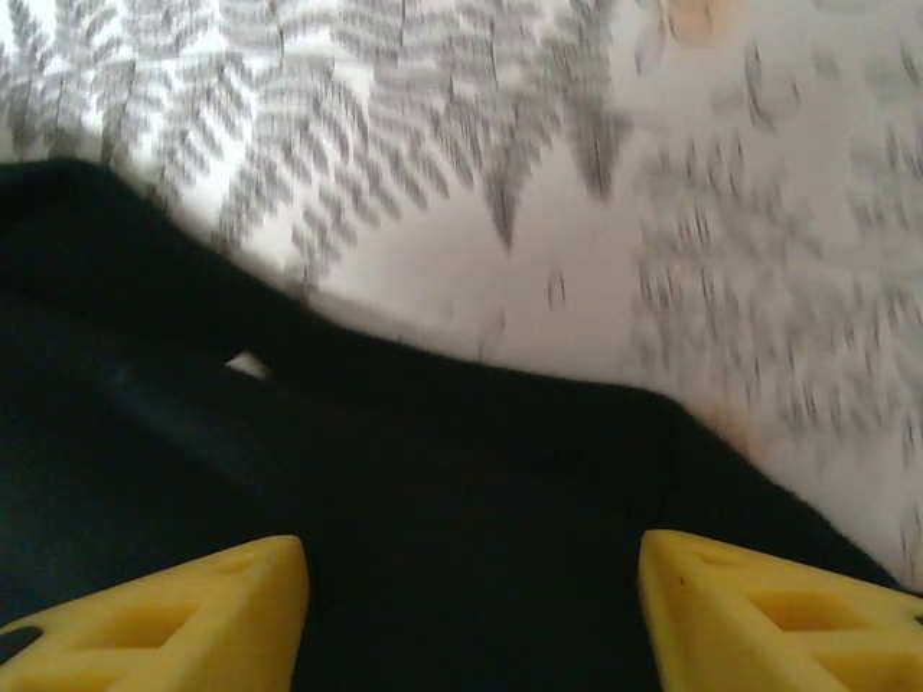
How much distance separates the camera from the black fabric located at (469, 505)? A rough figure will do. Tell me briefly. Roughly 4 inches.
